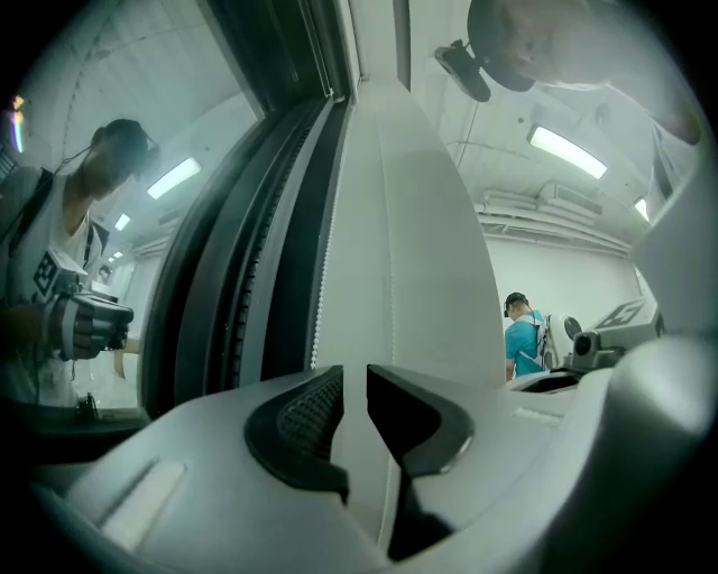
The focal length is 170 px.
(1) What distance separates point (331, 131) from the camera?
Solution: Maybe 28.7 cm.
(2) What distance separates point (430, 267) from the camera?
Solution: Maybe 20.3 cm.
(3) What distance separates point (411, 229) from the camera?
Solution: Maybe 22.5 cm.
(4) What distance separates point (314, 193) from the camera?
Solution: Maybe 22.2 cm.
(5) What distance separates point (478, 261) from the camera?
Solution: Maybe 19.4 cm.
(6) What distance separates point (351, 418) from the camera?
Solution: Maybe 15.8 cm.
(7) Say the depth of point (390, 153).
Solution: It's 29.1 cm away.
